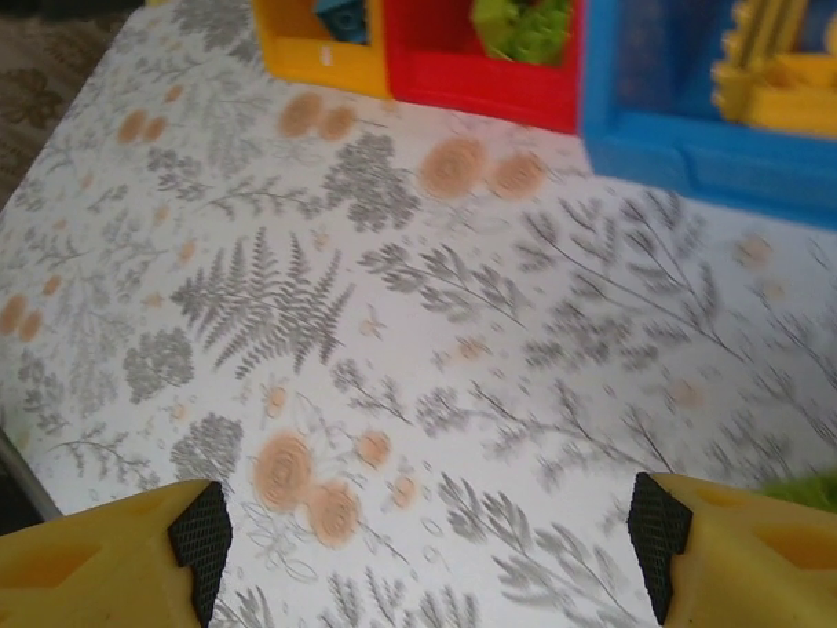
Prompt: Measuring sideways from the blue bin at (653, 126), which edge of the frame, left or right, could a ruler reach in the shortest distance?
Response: right

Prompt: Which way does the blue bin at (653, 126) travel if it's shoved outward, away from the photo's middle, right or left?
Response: right

